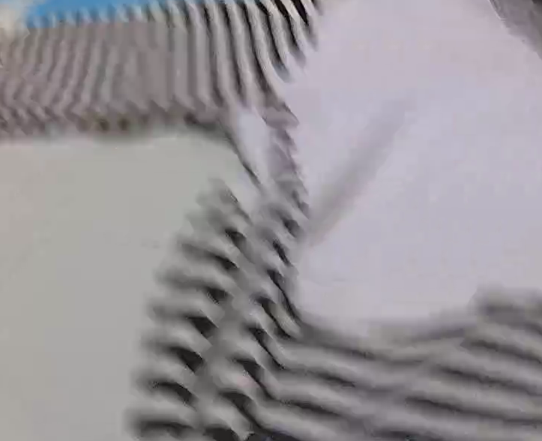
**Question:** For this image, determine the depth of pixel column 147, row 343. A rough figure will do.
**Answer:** 10 inches

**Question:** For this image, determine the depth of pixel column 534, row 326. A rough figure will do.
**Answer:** 10 inches

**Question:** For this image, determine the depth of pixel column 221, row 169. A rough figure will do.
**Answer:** 14 inches

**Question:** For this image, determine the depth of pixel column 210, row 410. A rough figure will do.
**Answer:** 9 inches

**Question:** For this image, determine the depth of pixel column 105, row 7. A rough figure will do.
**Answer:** 21 inches

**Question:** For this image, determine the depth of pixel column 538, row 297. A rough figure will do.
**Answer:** 10 inches

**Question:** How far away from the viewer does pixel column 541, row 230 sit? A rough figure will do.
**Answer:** 12 inches

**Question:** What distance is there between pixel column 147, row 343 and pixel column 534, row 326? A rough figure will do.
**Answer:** 7 inches

